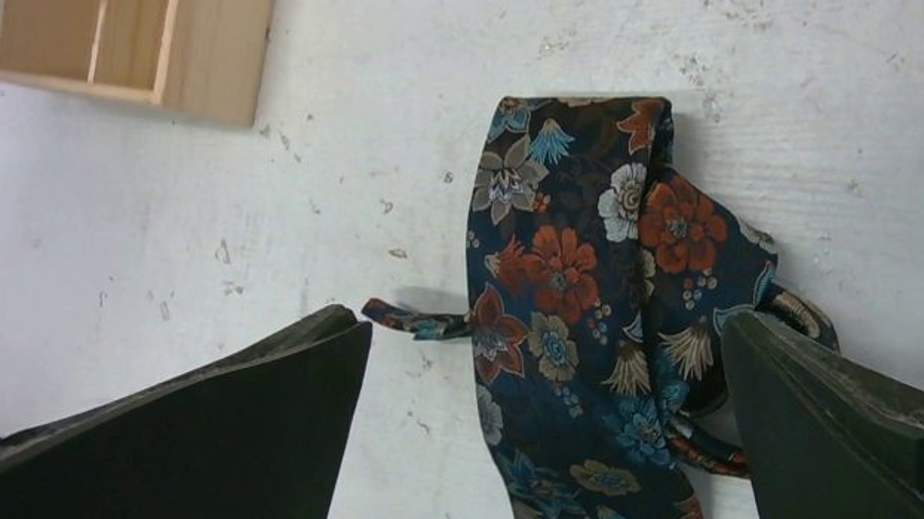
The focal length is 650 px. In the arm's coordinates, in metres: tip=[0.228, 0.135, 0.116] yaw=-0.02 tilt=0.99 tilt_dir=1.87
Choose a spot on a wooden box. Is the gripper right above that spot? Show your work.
Wooden box: at (132, 22)
Going straight down, the gripper lands at: (623, 303)
Error right in the picture ≈ -0.299 m
Error up in the picture ≈ 0.150 m
Picture right, in the arm's axes = (cos(yaw), sin(yaw)) = (cos(-0.02), sin(-0.02)) = (1.000, -0.020)
Picture up, in the arm's axes = (-sin(yaw), cos(yaw)) = (0.020, 1.000)
Move = error right × picture right + error up × picture up = -0.299 × (1.000, -0.020) + 0.150 × (0.020, 1.000) = (-0.296, 0.156) m
Target = tip + move = (0.228, 0.135) + (-0.296, 0.156) = (-0.068, 0.291) m
Distance to move = √((-0.296)² + 0.156²) = 0.335 m
Lined up (within 0.02 m)? 0.335 ≥ 0.02, so no
